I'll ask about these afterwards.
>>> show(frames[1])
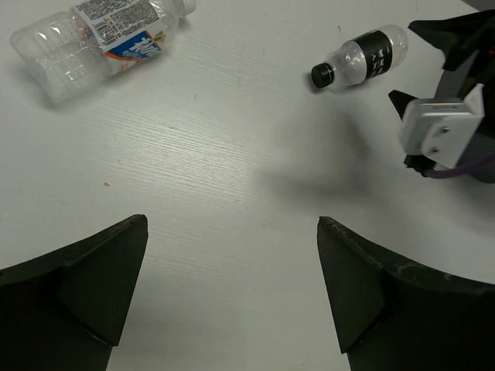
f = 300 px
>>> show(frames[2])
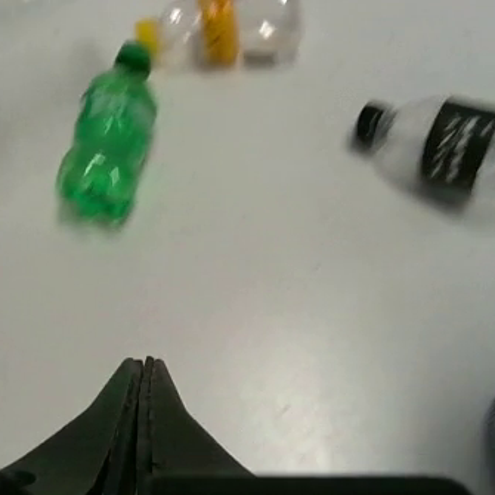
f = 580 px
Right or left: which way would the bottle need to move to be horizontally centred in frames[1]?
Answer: left
